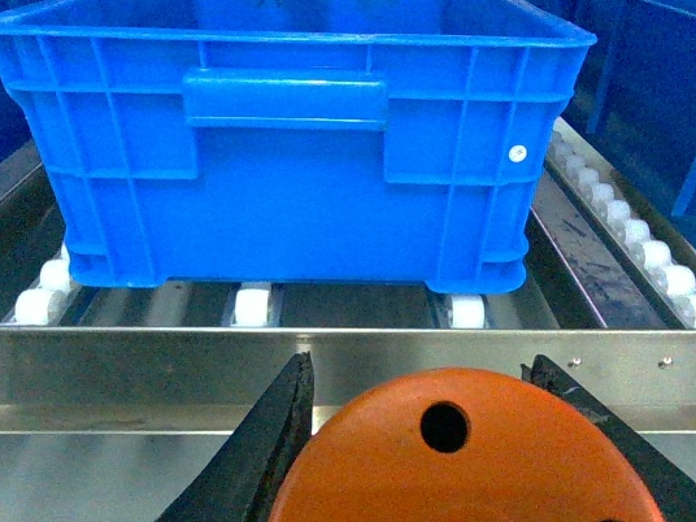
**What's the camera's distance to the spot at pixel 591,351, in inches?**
11.9

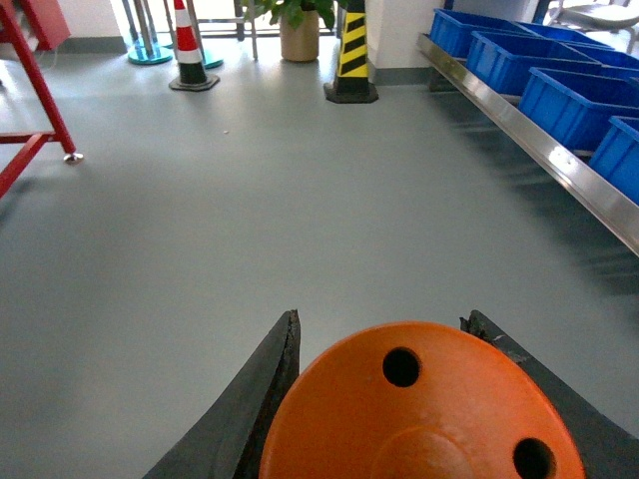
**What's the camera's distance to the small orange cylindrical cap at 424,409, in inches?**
2.5

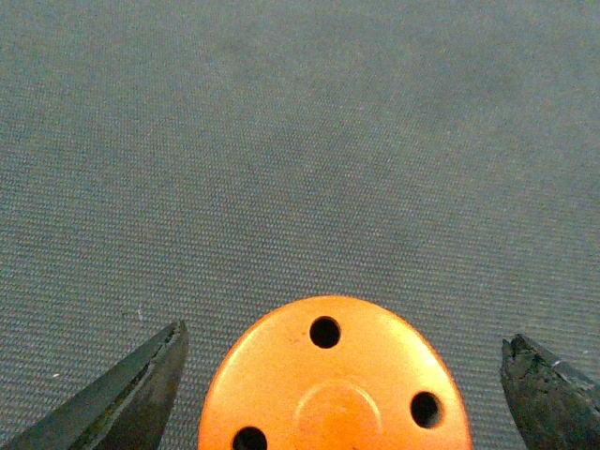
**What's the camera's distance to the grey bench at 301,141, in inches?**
7.1

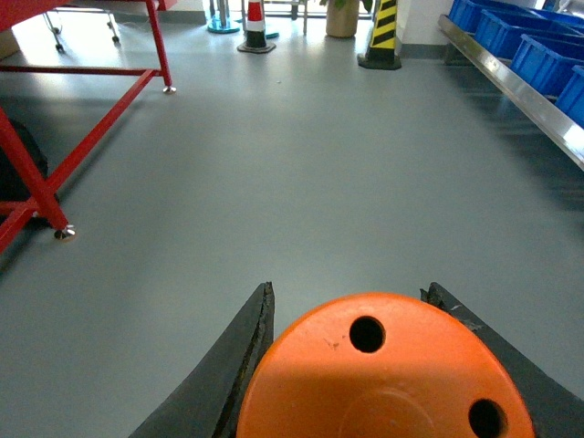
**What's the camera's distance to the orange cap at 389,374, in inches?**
2.4

